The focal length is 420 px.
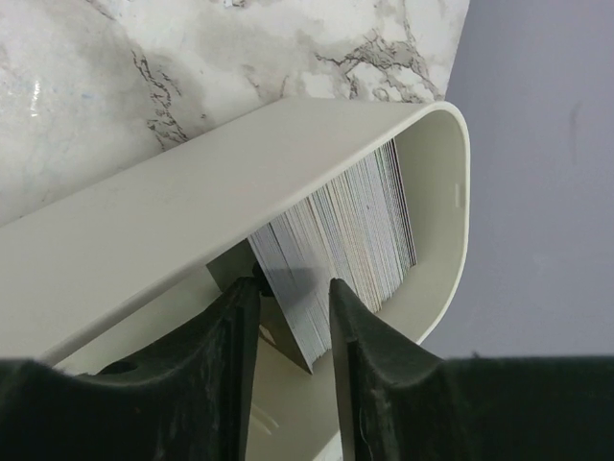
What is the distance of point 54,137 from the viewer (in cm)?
13.3

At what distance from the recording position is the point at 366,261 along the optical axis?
178 mm

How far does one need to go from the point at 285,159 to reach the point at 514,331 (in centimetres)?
24.8

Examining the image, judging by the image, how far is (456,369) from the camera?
3.3 cm

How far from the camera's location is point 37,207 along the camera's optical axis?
0.442 feet

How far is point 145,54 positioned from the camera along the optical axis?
14.6cm

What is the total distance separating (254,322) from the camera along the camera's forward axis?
0.448ft

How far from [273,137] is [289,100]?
46 millimetres

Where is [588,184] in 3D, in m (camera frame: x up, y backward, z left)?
(0.030, -0.268, -0.183)

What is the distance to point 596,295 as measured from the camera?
264 millimetres

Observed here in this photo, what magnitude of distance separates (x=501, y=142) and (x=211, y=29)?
0.762 feet

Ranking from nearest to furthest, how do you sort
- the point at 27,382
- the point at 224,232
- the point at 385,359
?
the point at 27,382
the point at 385,359
the point at 224,232

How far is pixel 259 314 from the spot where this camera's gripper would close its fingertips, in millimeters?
16

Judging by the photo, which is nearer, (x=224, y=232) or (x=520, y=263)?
(x=224, y=232)

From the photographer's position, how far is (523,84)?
11.70 inches

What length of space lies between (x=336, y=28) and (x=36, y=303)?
181 millimetres

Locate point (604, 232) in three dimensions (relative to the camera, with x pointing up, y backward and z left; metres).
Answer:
(-0.002, -0.262, -0.189)

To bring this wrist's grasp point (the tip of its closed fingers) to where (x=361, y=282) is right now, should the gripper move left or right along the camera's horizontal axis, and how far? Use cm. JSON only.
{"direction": "right", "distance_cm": 2.9}

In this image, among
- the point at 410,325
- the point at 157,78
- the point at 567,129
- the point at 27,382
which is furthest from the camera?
the point at 567,129

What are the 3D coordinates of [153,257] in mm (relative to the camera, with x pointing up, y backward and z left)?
(-6, -98, 36)

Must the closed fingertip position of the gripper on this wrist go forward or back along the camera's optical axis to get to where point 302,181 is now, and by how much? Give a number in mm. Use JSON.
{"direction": "back", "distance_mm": 37}

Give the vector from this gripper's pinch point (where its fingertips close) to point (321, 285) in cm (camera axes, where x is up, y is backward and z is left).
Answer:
(-0.2, -1.4, -1.1)

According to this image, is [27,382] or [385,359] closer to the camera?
[27,382]

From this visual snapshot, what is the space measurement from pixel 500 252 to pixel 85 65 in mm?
282

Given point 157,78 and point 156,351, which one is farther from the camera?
point 157,78

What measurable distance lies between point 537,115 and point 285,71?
0.198 m

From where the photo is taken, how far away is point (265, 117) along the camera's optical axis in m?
0.170
